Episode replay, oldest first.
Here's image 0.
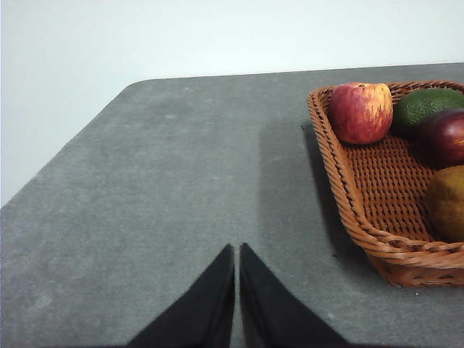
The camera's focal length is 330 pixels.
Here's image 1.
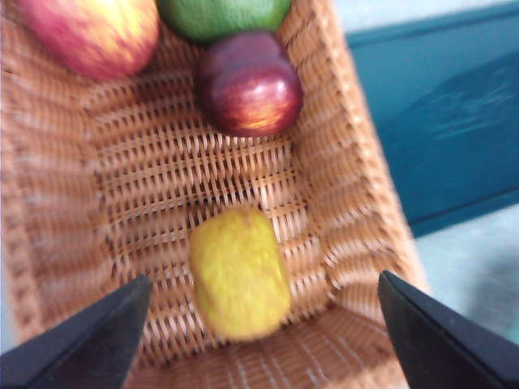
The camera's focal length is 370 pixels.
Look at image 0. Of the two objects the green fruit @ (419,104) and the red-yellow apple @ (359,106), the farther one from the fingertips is the green fruit.
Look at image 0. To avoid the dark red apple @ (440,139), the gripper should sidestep left.
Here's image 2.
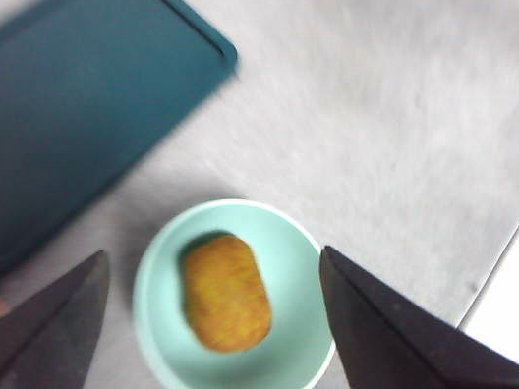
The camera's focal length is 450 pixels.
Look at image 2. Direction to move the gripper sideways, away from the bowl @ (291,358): left.
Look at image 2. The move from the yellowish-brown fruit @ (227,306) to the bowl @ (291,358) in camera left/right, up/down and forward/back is 4.0 cm to the right, 3.7 cm down and 1.1 cm forward.
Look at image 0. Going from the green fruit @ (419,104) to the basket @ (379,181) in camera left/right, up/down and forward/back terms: 6.1 cm to the left, 8.5 cm down and 4.0 cm back.
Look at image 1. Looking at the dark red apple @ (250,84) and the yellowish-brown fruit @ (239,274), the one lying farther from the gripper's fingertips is the dark red apple.
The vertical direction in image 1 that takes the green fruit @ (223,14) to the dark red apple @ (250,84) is down.
